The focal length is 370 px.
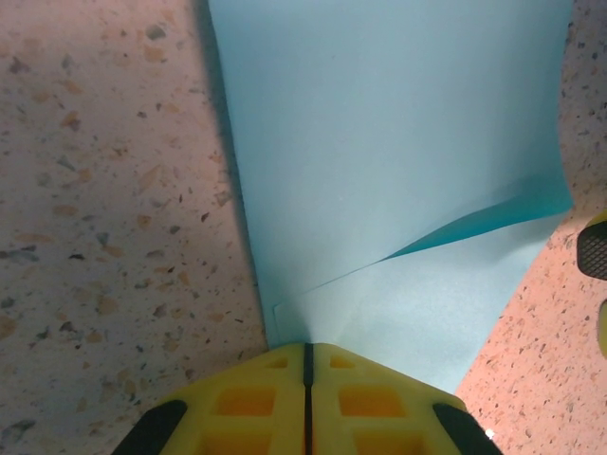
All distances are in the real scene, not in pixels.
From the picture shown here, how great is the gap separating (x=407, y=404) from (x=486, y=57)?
0.09 meters

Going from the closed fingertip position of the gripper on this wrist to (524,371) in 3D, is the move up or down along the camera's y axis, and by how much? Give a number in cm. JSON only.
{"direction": "down", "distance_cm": 2.0}

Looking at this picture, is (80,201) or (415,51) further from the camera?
(415,51)

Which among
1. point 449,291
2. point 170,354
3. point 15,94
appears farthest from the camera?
point 449,291

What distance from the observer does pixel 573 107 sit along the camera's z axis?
0.11m

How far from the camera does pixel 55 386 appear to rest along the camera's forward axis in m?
0.07

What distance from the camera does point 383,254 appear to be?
0.10 metres

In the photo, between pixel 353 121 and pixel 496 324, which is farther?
pixel 496 324

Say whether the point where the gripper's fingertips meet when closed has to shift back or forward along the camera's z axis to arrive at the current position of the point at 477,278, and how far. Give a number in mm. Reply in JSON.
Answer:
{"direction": "forward", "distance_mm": 19}

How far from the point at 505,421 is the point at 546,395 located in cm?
2.3

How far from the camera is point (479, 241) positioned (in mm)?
108

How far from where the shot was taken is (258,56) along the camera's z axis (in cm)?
7.2

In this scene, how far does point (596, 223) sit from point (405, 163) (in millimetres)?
63

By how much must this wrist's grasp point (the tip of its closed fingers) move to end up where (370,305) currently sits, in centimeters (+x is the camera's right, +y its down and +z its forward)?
(1.6, -1.3, 0.5)

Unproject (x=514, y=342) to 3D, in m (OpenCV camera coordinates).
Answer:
(0.075, 0.041, 0.130)

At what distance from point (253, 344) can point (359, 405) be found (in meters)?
0.03

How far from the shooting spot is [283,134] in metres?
0.08

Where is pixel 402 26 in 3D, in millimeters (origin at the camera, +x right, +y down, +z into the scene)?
(22, -46, 83)

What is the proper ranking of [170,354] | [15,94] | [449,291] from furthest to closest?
1. [449,291]
2. [170,354]
3. [15,94]

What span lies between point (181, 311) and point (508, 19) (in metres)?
0.11

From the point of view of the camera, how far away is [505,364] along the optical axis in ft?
0.43

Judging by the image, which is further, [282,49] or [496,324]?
[496,324]

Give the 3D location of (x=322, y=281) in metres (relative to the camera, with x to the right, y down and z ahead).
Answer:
(0.005, 0.013, 0.090)

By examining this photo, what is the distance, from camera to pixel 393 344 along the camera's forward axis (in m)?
0.10

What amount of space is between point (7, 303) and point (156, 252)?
2.6 cm

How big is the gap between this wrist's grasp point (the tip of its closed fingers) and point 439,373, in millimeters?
49

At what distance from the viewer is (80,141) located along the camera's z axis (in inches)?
2.50
